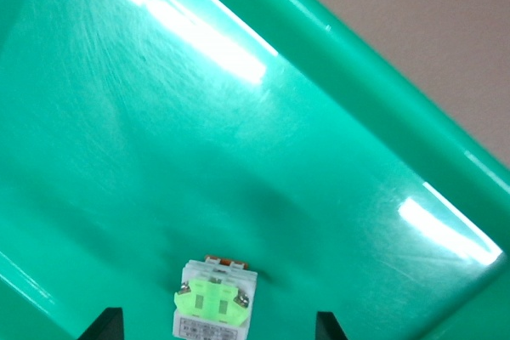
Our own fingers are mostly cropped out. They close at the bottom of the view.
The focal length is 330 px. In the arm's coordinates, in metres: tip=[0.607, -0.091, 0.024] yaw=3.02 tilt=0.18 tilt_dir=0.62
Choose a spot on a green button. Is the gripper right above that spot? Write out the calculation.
Green button: at (211, 314)
Where the gripper would land: (220, 330)
Error right in the picture ≈ -0.004 m
Error up in the picture ≈ 0.009 m
Picture right, in the arm's axes = (cos(yaw), sin(yaw)) = (cos(3.02), sin(3.02)) = (-0.993, 0.121)
Picture up, in the arm's axes = (-sin(yaw), cos(yaw)) = (-0.121, -0.993)
Move = error right · picture right + error up · picture up = -0.004 · (-0.993, 0.121) + 0.009 · (-0.121, -0.993) = (0.003, -0.009) m
New position = tip + move = (0.607, -0.091) + (0.003, -0.009) = (0.610, -0.100) m
Length of the move = √(0.003² + (-0.009)²) = 0.009 m
Lined up (within 0.02 m)? 0.009 < 0.02, so yes
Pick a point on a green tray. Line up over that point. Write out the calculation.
Green tray: at (365, 135)
Where the gripper would land: (220, 330)
Error right in the picture ≈ 0.069 m
Error up in the picture ≈ 0.093 m
Picture right, in the arm's axes = (cos(yaw), sin(yaw)) = (cos(3.02), sin(3.02)) = (-0.993, 0.121)
Picture up, in the arm's axes = (-sin(yaw), cos(yaw)) = (-0.121, -0.993)
Move = error right · picture right + error up · picture up = 0.069 · (-0.993, 0.121) + 0.093 · (-0.121, -0.993) = (-0.080, -0.084) m
New position = tip + move = (0.607, -0.091) + (-0.080, -0.084) = (0.527, -0.175) m
Length of the move = √((-0.080)² + (-0.084)²) = 0.116 m
Lined up already (within 0.02 m)? 0.116 ≥ 0.02, so no
